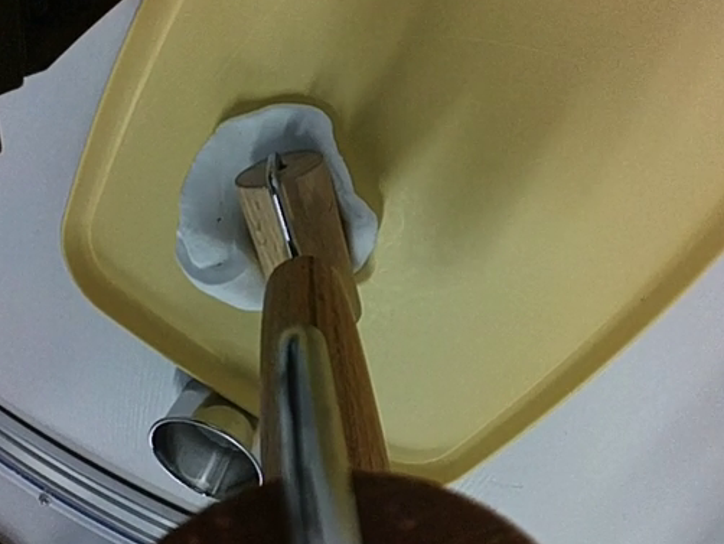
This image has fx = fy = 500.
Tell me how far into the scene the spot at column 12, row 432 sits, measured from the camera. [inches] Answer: approximately 11.9 inches
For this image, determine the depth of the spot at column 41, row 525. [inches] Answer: approximately 14.9 inches
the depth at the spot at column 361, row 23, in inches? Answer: approximately 5.8 inches
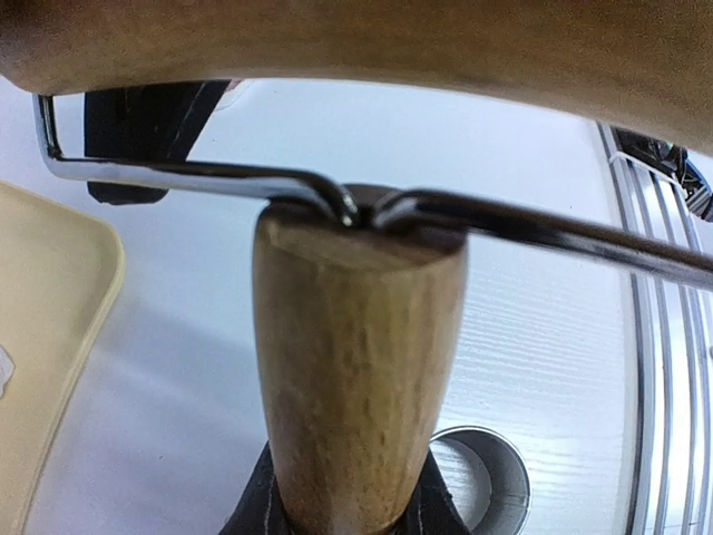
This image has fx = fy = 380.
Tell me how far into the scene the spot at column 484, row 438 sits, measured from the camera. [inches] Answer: approximately 5.4 inches
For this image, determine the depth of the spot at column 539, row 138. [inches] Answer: approximately 10.9 inches
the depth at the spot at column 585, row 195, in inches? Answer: approximately 9.9 inches
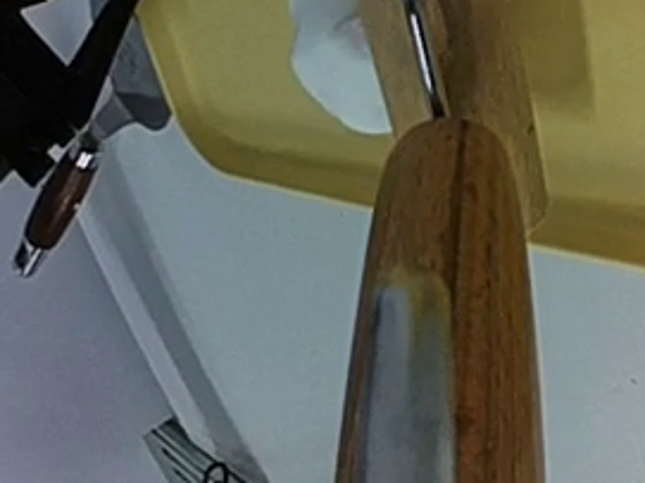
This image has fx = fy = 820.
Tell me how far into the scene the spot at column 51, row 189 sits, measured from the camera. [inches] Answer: approximately 18.7 inches
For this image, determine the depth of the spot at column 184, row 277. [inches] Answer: approximately 20.2 inches
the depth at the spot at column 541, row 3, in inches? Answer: approximately 7.2 inches
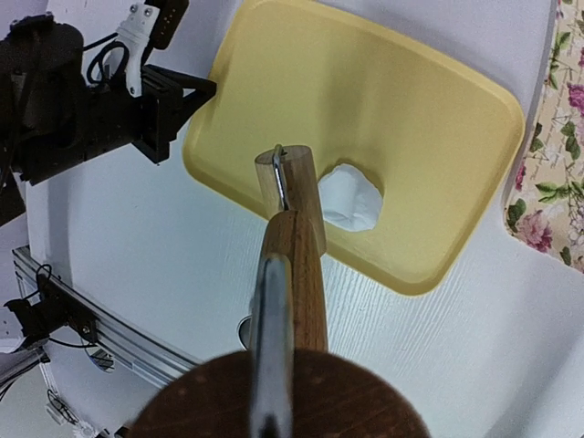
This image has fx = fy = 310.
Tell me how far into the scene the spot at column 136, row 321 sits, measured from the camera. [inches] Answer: approximately 17.7 inches
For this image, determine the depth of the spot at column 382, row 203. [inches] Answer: approximately 11.4 inches
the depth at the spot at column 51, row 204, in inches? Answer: approximately 18.5 inches
